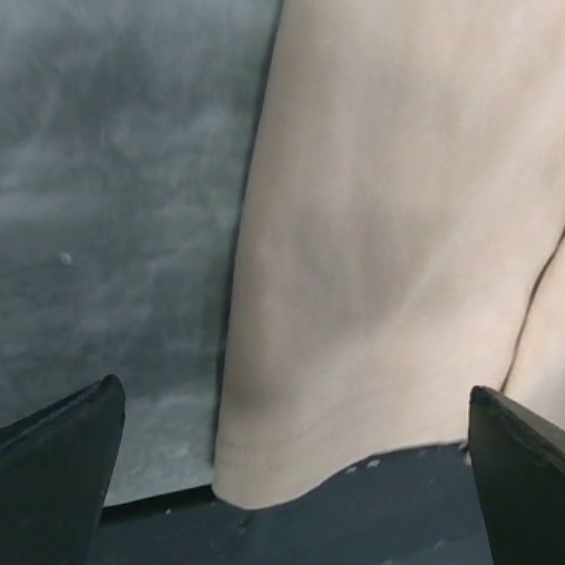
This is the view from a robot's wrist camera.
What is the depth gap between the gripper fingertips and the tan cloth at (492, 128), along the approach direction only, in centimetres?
8.5
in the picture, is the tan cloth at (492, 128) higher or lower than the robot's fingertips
higher
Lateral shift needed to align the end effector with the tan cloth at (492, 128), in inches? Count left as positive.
-2.3
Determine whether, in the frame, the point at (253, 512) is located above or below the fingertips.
below
